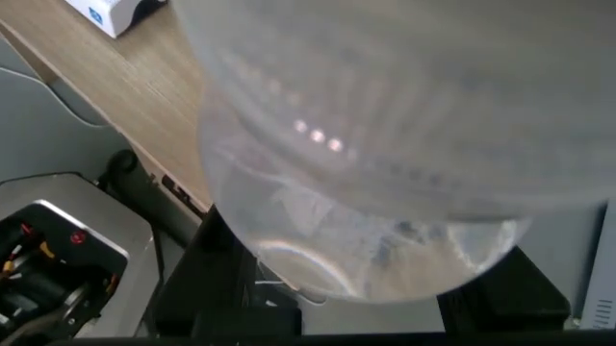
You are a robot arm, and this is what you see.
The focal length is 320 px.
### Need depth of the surface at <18, 325> from the camera. (Unit: centimeters) Round it. Number only.
70

